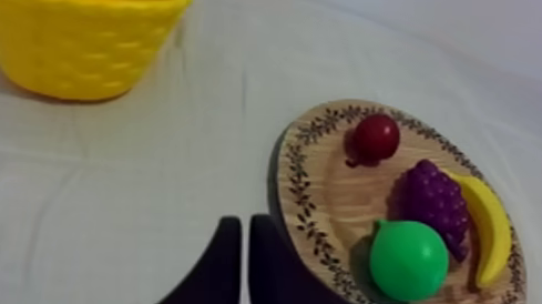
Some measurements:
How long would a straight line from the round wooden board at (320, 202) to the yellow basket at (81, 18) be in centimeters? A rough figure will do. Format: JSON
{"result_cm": 26}
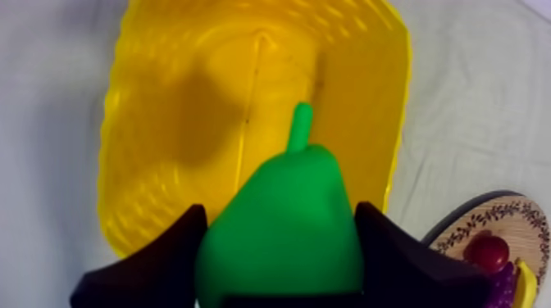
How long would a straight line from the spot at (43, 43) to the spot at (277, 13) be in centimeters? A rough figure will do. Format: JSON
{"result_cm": 25}
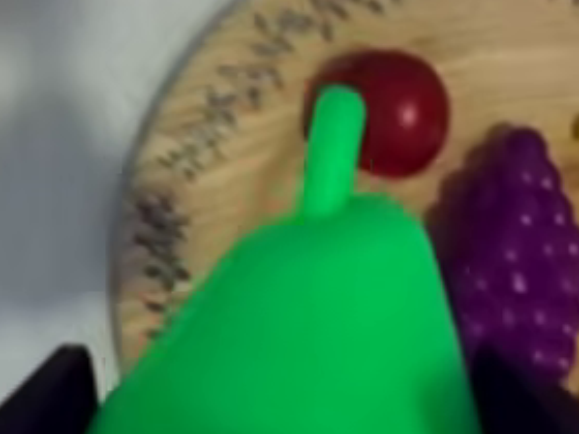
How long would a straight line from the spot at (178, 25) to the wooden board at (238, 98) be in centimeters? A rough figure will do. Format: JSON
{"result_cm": 4}
